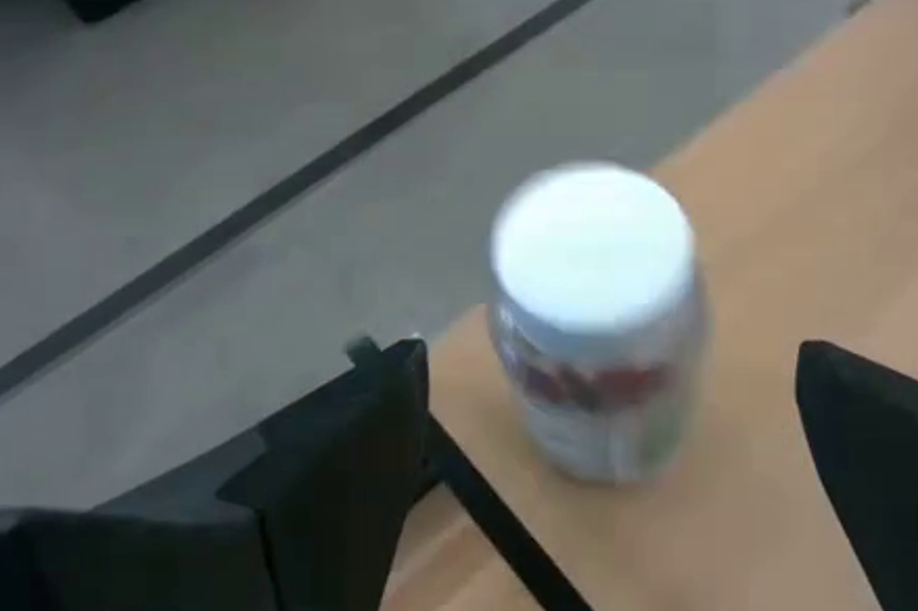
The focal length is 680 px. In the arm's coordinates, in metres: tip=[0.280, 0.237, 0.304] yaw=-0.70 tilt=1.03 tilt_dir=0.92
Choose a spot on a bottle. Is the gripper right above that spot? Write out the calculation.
Bottle: at (597, 321)
Going straight down, the gripper lands at: (622, 586)
Offset right in the image ≈ -0.003 m
Offset up in the image ≈ 0.031 m
Image right, in the arm's axes = (cos(yaw), sin(yaw)) = (cos(-0.70), sin(-0.70)) = (0.765, -0.644)
Image up, in the arm's axes = (-sin(yaw), cos(yaw)) = (0.644, 0.765)
Move = offset right × image right + offset up × image up = -0.003 × (0.765, -0.644) + 0.031 × (0.644, 0.765) = (0.018, 0.026) m
Target = tip + move = (0.280, 0.237) + (0.018, 0.026) = (0.298, 0.263) m
Length of the move = √(0.018² + 0.026²) = 0.032 m
Lined up (within 0.02 m)? 0.032 ≥ 0.02, so no
